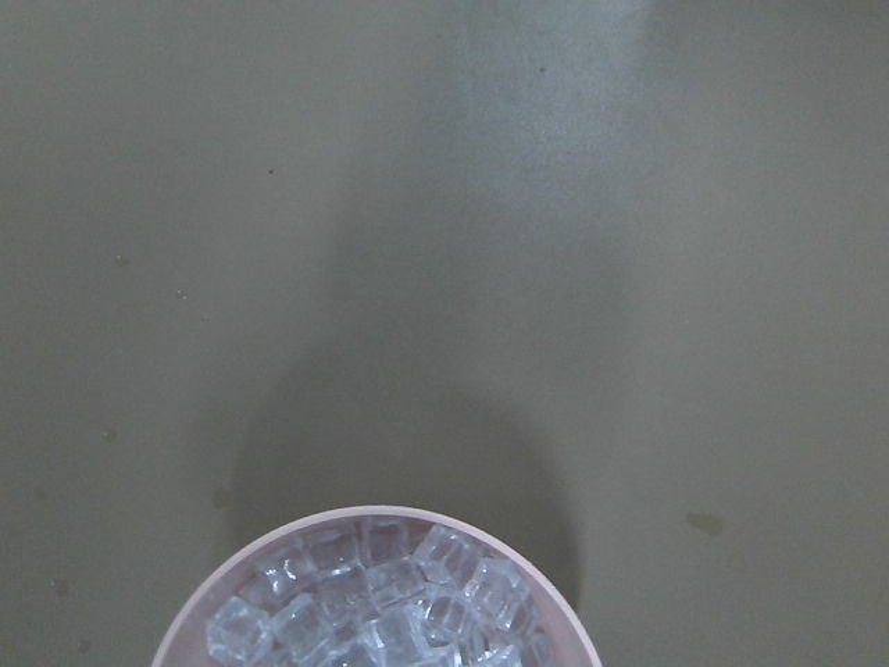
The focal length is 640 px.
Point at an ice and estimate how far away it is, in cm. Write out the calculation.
Location: (239, 635)
Edges: (207, 631), (270, 631)
Size in pixels = 270 - 207 = 63 px
Real size: about 2.8 cm
Depth = focal length * real size / size in pixels = 640 * 2.8 / 63 = 28.4 cm
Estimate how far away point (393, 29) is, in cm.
39.3
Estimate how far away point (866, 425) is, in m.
0.38
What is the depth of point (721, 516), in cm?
36.9
